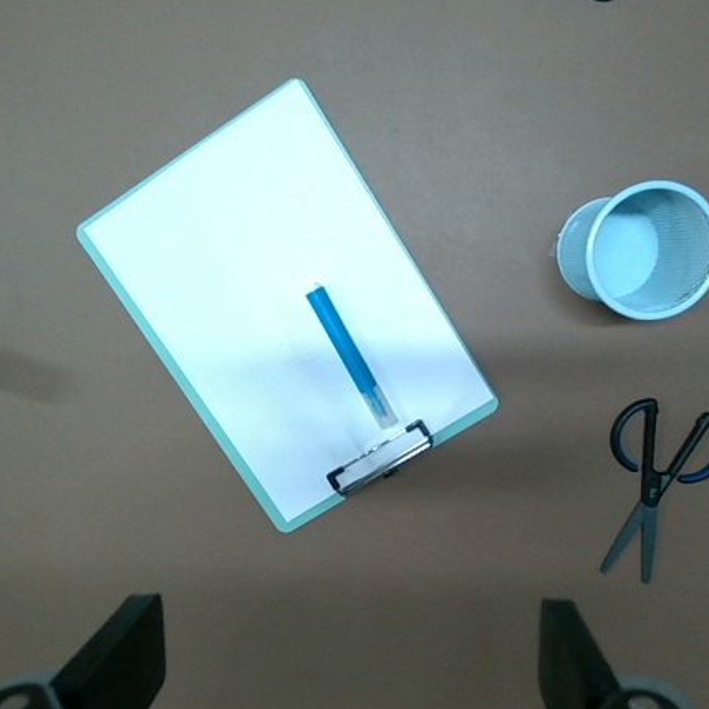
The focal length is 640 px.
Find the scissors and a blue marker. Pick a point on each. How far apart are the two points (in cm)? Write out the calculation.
Scissors: at (655, 479), depth ≈ 54.3 cm
Blue marker: at (335, 328), depth ≈ 51.7 cm
Gap across the image ≈ 29.6 cm
Depth gap = 54.3 − 51.7 = 2.6 cm
Distance = √(gap across the image² + depth gap²) = √(29.6² + 2.6²) = 29.7 cm
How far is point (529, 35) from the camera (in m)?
0.49
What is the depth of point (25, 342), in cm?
54.1
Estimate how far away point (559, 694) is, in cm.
13.0
